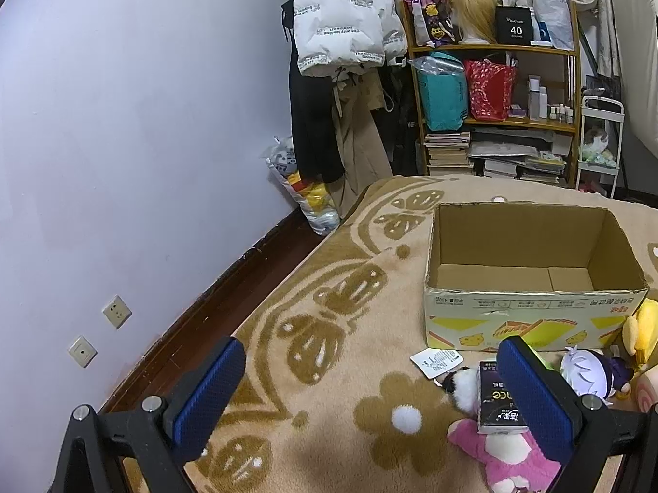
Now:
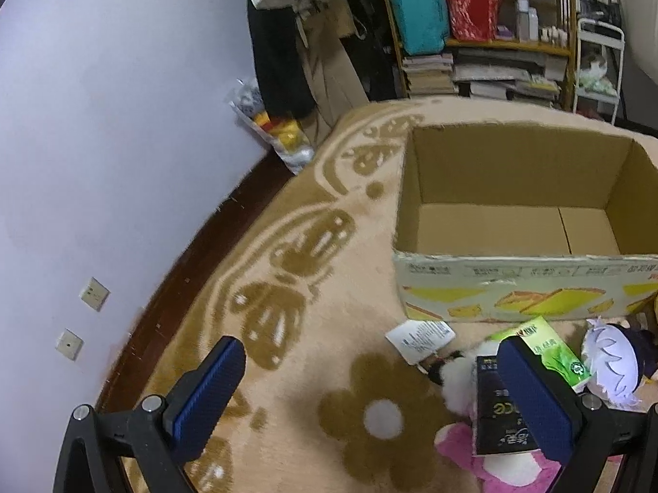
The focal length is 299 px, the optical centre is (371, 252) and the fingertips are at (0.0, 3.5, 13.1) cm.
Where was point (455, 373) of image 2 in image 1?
[464, 379]
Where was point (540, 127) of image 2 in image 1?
[534, 206]
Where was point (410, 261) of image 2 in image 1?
[437, 294]
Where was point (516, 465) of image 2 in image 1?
[511, 445]
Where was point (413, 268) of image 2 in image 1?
[438, 300]
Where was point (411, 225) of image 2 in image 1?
[434, 276]
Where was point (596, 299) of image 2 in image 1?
[571, 330]
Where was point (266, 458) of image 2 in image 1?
[304, 450]
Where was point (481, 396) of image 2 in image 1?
[483, 388]
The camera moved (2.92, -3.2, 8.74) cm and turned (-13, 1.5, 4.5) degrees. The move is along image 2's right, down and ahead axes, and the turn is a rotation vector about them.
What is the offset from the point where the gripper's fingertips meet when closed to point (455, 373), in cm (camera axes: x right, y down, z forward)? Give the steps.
In image 1: (464, 379)
Lens distortion: large, but it mostly cancels out here
With the camera's turn undone = (464, 379) rotated by (13, -1.5, -4.5) degrees = (456, 298)
Parallax in y = 298 - 373 = -75 px
Pixels from centre = 298 - 252 = 46 px
Depth = (focal length * move down - pixels from centre * move ahead) / parallax = (299 * (-3.2) - 46 * 8.74) / (-75) = (-956.8 - 402.04) / (-75) = -1358.84 / (-75) = 18.1 cm
Right of the camera ~ 5.6 cm
Down from the camera ~ 8.0 cm
Offset = (right, down, depth) - fingertips = (5.6, 8.0, 18.1) - (0.0, 3.5, 13.1) = (5.6, 4.5, 5.0) cm
Would the fingertips close on that exact spot? no
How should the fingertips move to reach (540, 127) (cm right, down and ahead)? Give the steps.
In image 1: (534, 206)
Lens distortion: too large to triangulate
Estimated depth ~ 22.4 cm
Right of the camera ~ 15.5 cm
Down from the camera ~ -11.5 cm
Offset = (right, down, depth) - fingertips = (15.5, -11.5, 22.4) - (0.0, 3.5, 13.1) = (15.5, -15.0, 9.3) cm
Would the fingertips close on that exact spot? no
